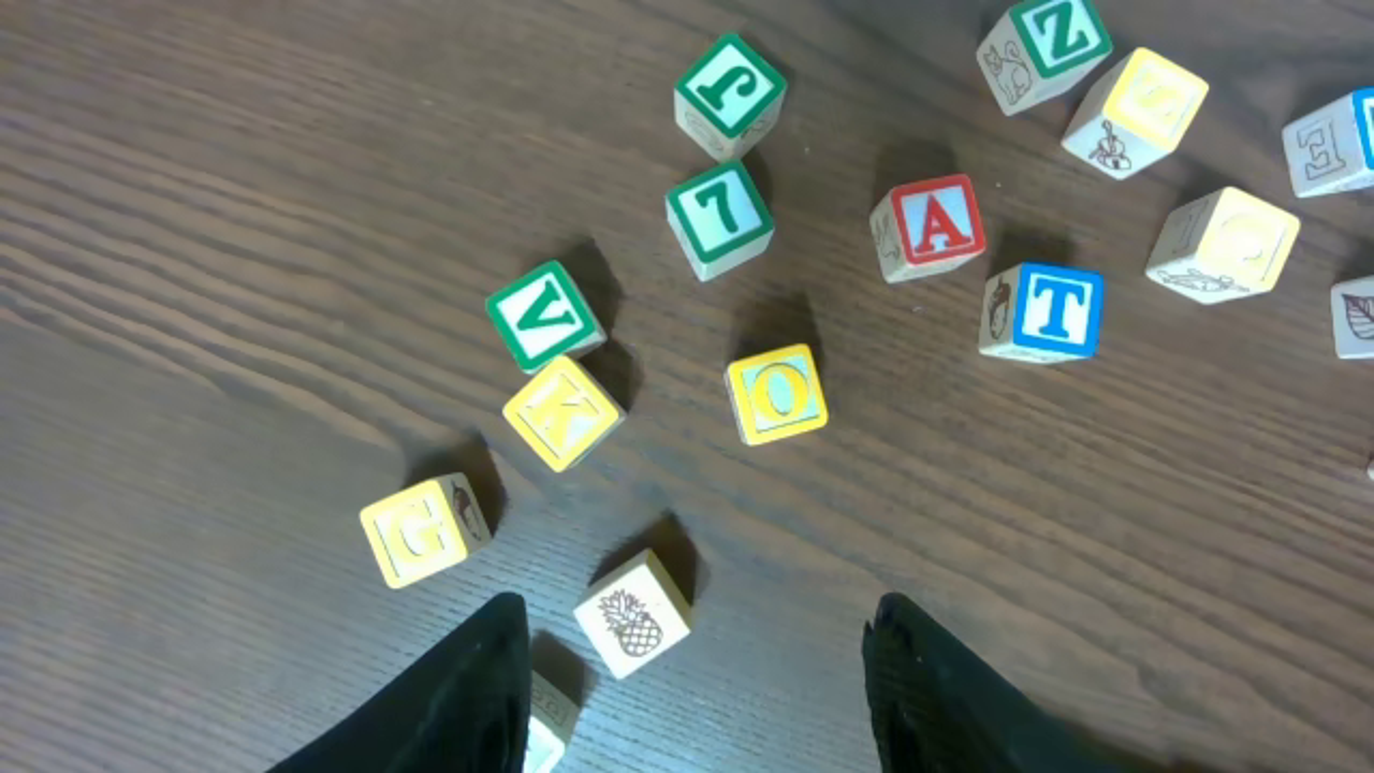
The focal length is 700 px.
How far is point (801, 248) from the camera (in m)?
0.275
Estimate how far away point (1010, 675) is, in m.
0.267
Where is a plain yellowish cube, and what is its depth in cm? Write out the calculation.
Position in the image: (426, 529)
Endpoints: (408, 488), (442, 567)
Span in pixels = sqrt((442 - 408)^2 + (567 - 488)^2) = 86 px
True span ≈ 3.0 cm
Distance from the camera = focal length * true span / span in pixels = 700 * 3.0 / 86 = 24.4 cm
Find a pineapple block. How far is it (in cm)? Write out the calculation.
Position in the image: (632, 613)
Endpoints: (593, 641), (676, 587)
Span in pixels = sqrt((676 - 593)^2 + (641 - 587)^2) = 99 px
True span ≈ 3.3 cm
Distance from the camera = focal length * true span / span in pixels = 700 * 3.3 / 99 = 23.3 cm
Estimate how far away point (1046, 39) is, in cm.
24.9
